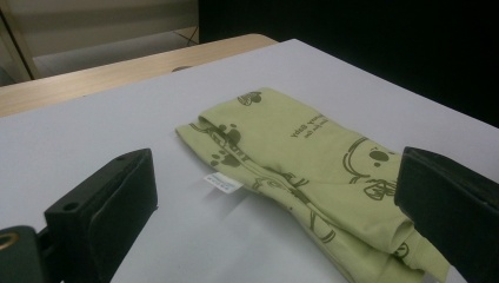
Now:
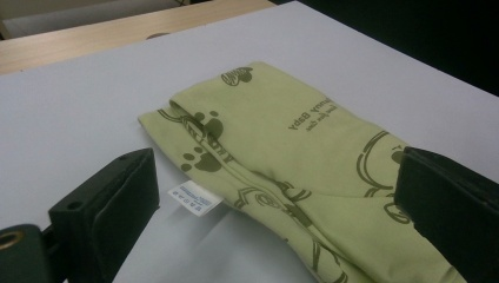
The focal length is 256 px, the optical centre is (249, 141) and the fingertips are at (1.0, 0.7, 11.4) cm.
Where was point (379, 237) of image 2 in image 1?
[359, 209]
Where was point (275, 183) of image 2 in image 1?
[282, 174]
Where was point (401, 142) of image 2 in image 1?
[377, 144]
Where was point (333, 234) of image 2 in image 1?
[326, 208]
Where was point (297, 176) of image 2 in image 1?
[298, 169]
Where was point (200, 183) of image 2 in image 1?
[226, 174]
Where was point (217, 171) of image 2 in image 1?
[237, 167]
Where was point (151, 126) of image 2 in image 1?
[186, 135]
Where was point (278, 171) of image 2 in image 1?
[283, 166]
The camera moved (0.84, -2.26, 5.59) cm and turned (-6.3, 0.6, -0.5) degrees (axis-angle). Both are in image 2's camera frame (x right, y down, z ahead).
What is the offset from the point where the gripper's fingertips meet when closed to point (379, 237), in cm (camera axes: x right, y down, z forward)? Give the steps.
Same point in image 1: (359, 209)
Lens distortion: small
Corrected for the turn = (359, 209) rotated by (6.3, -0.6, 0.5) degrees = (353, 180)
Shift in y = 180 - 237 = -57 px
Pixels from centre = 180 - 141 = 39 px
Depth = (focal length * move down - pixels from centre * move ahead) / shift = (256 * (-2.26) - 39 * 5.59) / (-57) = (-578.56 - 218.01) / (-57) = -796.57 / (-57) = 14.0 cm
Right of the camera = (x - centre x) * depth / focal length = (379 - 249) * 14.0 / 256 = 7.1 cm
Down from the camera = (y - centre y) * depth / focal length = (237 - 141) * 14.0 / 256 = 5.2 cm
Offset = (right, down, depth) - fingertips = (7.1, 5.2, 14.0) - (1.0, 0.7, 11.4) = (6.1, 4.5, 2.6) cm
Between the fingers? no
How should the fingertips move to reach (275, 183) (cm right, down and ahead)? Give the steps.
Same point in image 1: (282, 174)
Lens distortion: small
Corrected for the turn = (282, 174) rotated by (6.3, -0.6, 0.5) degrees = (279, 146)
Shift in y = 146 - 183 = -37 px
Pixels from centre = 146 - 141 = 5 px
Depth = (focal length * move down - pixels from centre * move ahead) / shift = (256 * (-2.26) - 5 * 5.59) / (-37) = (-578.56 - 27.95) / (-37) = -606.51 / (-37) = 16.4 cm
Right of the camera = (x - centre x) * depth / focal length = (275 - 249) * 16.4 / 256 = 1.7 cm
Down from the camera = (y - centre y) * depth / focal length = (183 - 141) * 16.4 / 256 = 2.7 cm
Offset = (right, down, depth) - fingertips = (1.7, 2.7, 16.4) - (1.0, 0.7, 11.4) = (0.7, 2.0, 5.0) cm
Between the fingers? no
